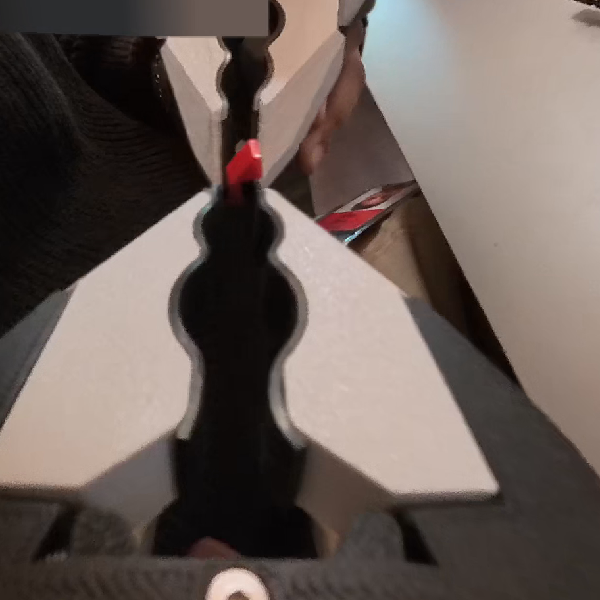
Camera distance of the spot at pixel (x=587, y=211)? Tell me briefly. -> 21 cm from the camera.
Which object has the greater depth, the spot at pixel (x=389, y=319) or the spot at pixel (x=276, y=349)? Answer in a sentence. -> I think the spot at pixel (x=276, y=349).
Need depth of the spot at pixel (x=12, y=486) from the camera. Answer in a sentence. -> It's about 6 cm away.
